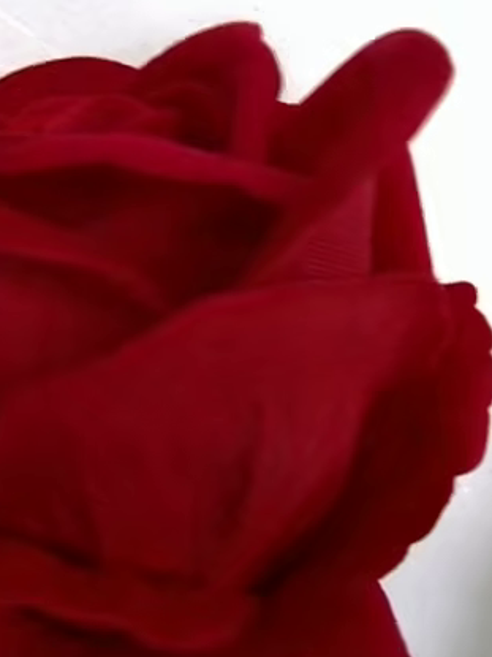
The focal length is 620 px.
**How far off is the point at [486, 556] from the point at [290, 67] (cm)? Use a full sentence.**
The point at [486, 556] lies at a distance from the point at [290, 67] of about 10.1 cm.

**Between the point at [443, 211] and the point at [358, 15], how far is it (cm)? Use a full sentence.**
The Euclidean distance from the point at [358, 15] to the point at [443, 211] measures 3.4 cm.

**Tell me the distance between the camera and the point at [306, 29]. Give it in cm. Use a full sentence.**
Judging by eye, the point at [306, 29] is 10.3 cm from the camera.

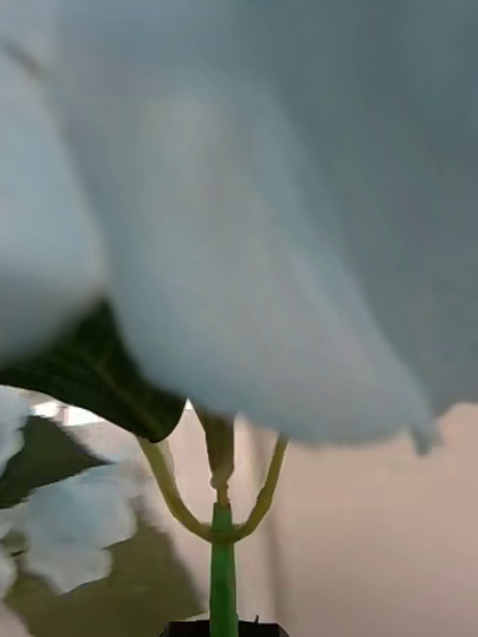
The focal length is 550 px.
**How far off is the point at [263, 544] from the point at [41, 626] (cm)? Use a full sentence.**
The point at [263, 544] lies at a distance from the point at [41, 626] of about 13.3 cm.

**Between the point at [330, 531] and the point at [312, 633], how far is it (cm)? Use a full sentence.**
The Euclidean distance from the point at [312, 633] to the point at [330, 531] measures 5.8 cm.

**Tell me the distance between the camera and the point at [461, 572]. Give it in cm. Use a full sentence.**
Judging by eye, the point at [461, 572] is 31.2 cm from the camera.

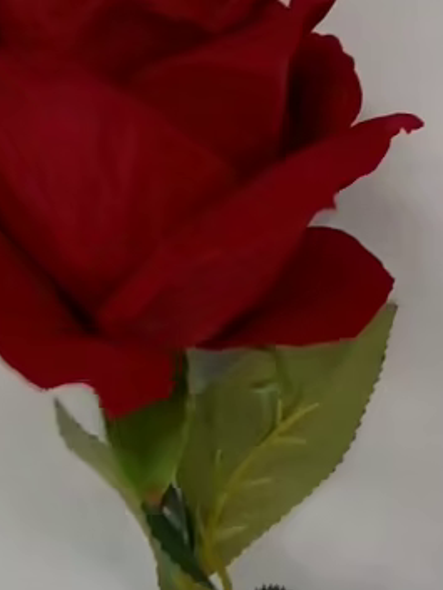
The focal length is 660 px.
**How far off is the point at [442, 20] from the point at [375, 567] (cm)? Use a full sentence.**
The point at [442, 20] lies at a distance from the point at [375, 567] of about 13.4 cm.

**Between the point at [71, 478] and the point at [321, 487], how far is it (cm)? Use a full sentence.**
The Euclidean distance from the point at [321, 487] to the point at [71, 478] measures 6.9 cm.

**Tell me the distance between the camera and the point at [442, 20]. Give it in cm. Use a full sentence.**
Judging by eye, the point at [442, 20] is 12.9 cm from the camera.

